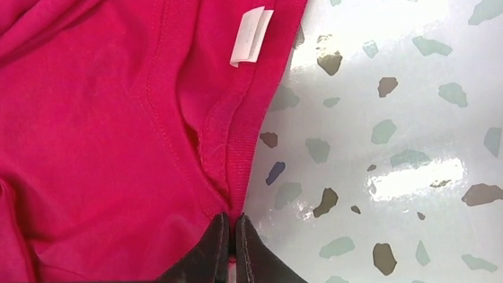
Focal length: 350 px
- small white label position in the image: x=251, y=36
